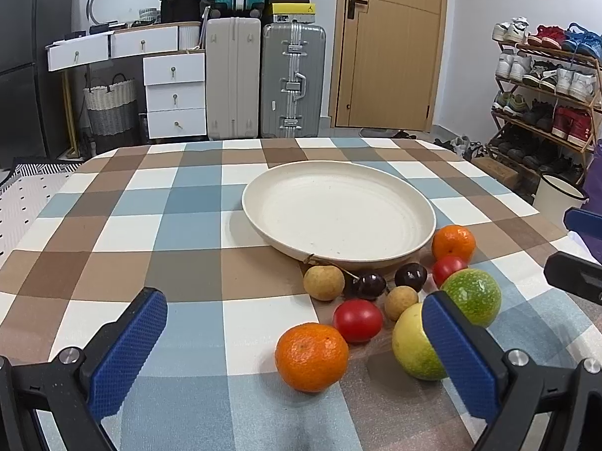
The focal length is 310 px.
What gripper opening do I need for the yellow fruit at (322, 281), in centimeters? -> 3.6
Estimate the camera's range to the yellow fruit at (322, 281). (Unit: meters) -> 0.249
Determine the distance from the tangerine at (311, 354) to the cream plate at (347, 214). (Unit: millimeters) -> 237
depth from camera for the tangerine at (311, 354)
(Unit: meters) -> 0.170
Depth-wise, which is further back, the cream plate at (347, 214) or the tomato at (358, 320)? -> cream plate
